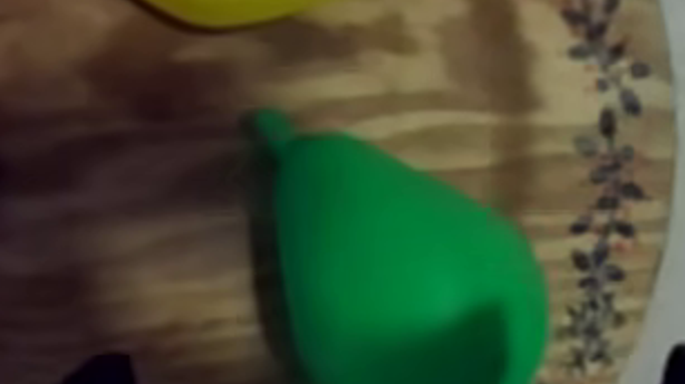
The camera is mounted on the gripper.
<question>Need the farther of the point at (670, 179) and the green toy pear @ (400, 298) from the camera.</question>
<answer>the point at (670, 179)</answer>
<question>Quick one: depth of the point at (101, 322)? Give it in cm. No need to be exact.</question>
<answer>24 cm</answer>
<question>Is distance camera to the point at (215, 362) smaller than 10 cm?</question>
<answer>nope</answer>
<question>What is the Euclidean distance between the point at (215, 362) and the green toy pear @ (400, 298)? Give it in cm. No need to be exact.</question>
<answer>7 cm</answer>
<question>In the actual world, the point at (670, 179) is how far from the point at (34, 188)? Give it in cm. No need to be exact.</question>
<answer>20 cm</answer>
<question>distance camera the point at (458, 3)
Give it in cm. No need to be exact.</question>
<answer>26 cm</answer>
